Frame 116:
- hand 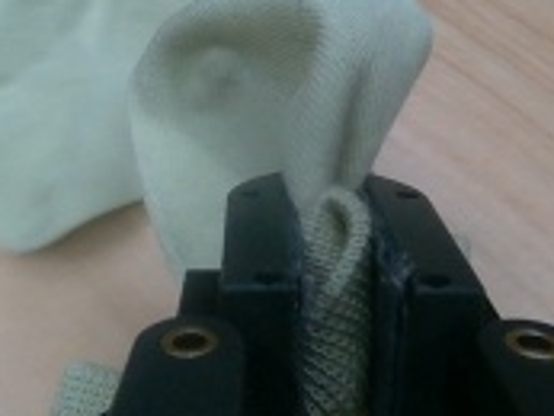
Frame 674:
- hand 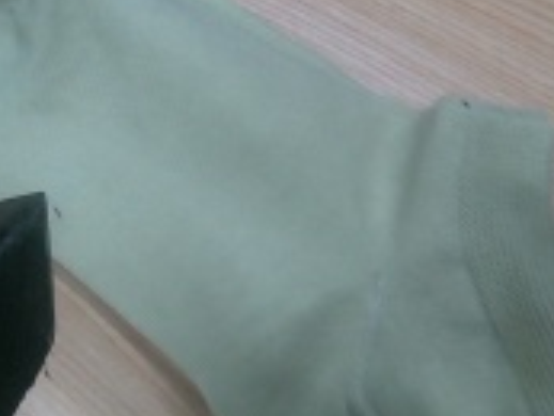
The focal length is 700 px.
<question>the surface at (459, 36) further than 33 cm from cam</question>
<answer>No.</answer>
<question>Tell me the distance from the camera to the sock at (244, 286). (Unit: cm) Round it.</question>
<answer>Looks like 15 cm.</answer>
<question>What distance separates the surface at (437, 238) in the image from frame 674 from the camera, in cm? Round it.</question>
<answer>The camera is 15 cm from the surface at (437, 238) in the image from frame 674.</answer>
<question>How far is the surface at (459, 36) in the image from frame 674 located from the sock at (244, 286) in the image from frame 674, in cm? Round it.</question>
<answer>Best guess: 9 cm.</answer>
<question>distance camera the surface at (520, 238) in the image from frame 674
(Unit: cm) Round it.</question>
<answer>14 cm from the camera.</answer>
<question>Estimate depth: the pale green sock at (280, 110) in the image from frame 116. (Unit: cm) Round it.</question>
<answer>11 cm.</answer>
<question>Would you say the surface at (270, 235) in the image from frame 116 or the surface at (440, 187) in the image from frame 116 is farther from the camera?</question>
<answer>The surface at (440, 187) in the image from frame 116 lies farther out.</answer>
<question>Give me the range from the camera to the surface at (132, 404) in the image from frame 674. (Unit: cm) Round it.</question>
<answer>Estimated at 15 cm.</answer>
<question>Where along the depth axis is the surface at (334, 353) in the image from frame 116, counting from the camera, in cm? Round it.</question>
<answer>I'd say 9 cm.</answer>
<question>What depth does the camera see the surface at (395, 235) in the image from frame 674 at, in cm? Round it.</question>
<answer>Approximately 15 cm.</answer>
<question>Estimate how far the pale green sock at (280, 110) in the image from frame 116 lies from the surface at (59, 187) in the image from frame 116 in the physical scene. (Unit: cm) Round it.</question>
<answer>Close to 9 cm.</answer>
